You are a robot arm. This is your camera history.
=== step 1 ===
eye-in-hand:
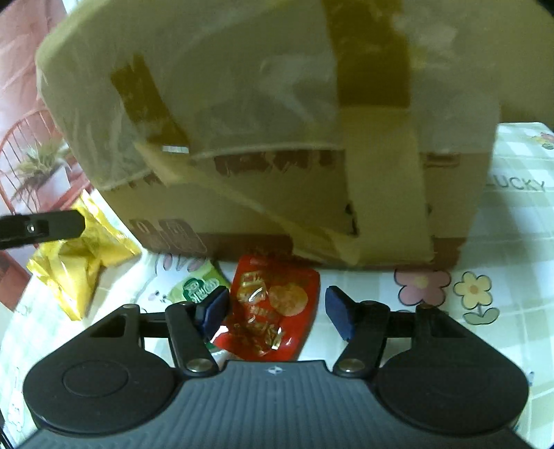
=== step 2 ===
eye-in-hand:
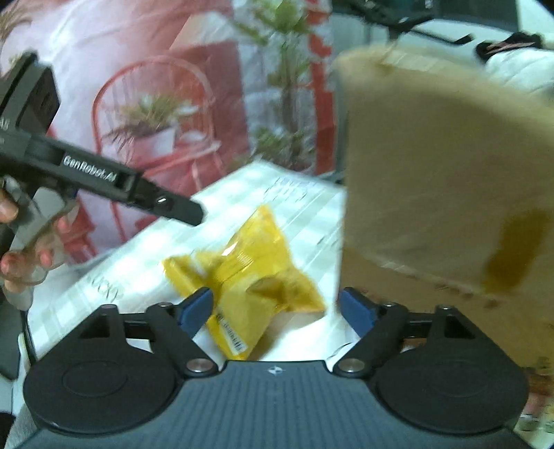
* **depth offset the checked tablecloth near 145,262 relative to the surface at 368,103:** 21 cm
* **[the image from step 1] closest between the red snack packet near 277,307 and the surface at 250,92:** the surface at 250,92
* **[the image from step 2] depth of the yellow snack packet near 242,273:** 21 cm
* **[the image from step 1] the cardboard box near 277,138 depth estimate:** 11 cm
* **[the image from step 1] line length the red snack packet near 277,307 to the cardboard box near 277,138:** 10 cm
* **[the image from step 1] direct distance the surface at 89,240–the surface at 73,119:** 14 cm
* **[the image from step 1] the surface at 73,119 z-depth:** 13 cm
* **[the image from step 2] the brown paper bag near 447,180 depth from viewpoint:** 11 cm
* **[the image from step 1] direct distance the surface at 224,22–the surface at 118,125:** 9 cm
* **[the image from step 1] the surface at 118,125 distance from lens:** 13 cm
